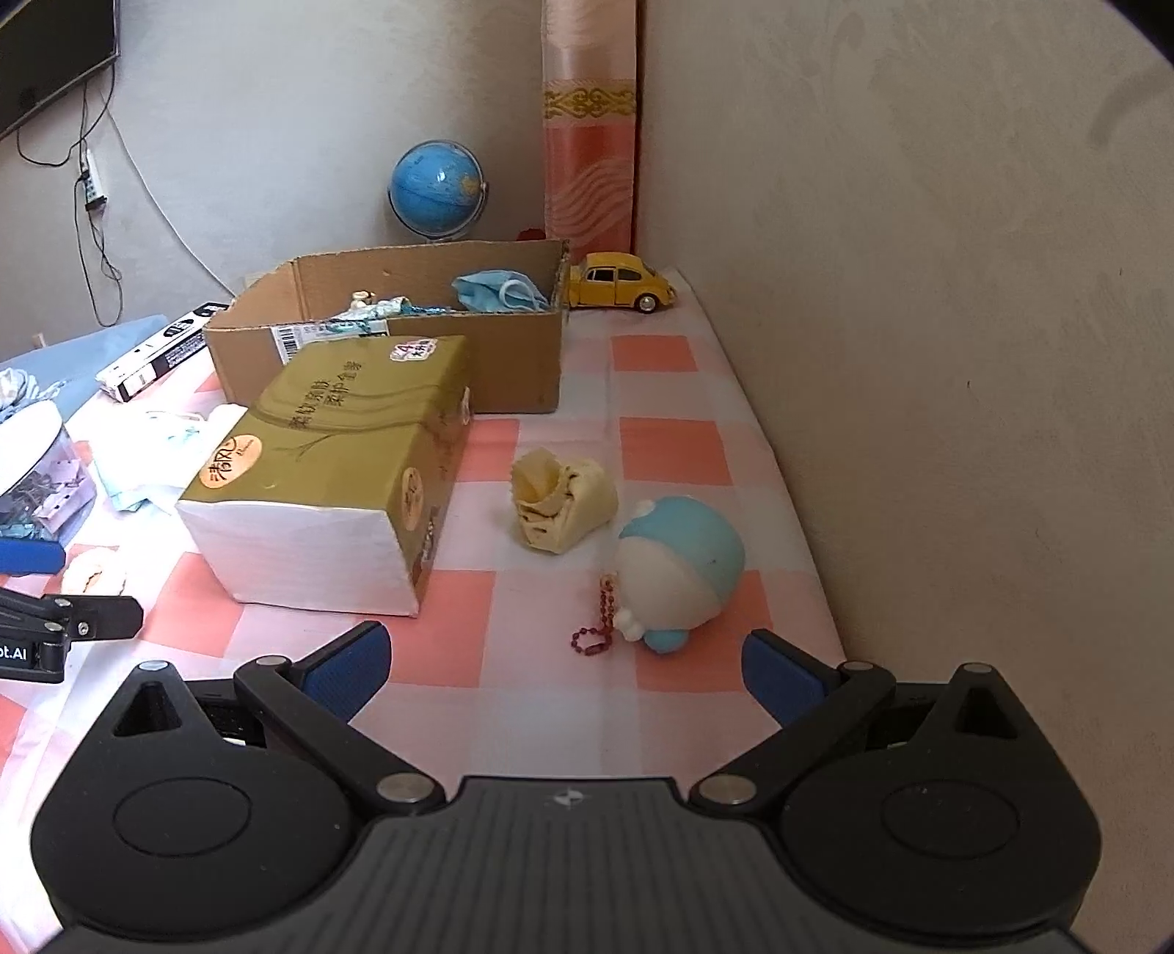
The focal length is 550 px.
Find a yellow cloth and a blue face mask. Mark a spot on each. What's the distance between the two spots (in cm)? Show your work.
Yellow cloth: pixel (560, 501), depth ≈ 21.5 cm
Blue face mask: pixel (495, 289), depth ≈ 31.7 cm
Difference in the image plane ≈ 13.8 cm
Depth difference = 31.7 − 21.5 = 10.2 cm
Total distance = √(difference in the image plane² + depth difference²) = √(13.8² + 10.2²) = 17.2 cm
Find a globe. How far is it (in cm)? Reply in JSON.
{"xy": [438, 183], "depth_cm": 93.0}
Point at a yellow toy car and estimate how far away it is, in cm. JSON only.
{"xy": [609, 279], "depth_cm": 41.8}
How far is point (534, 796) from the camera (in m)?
0.06
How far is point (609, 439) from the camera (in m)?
0.29
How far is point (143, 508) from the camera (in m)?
0.25
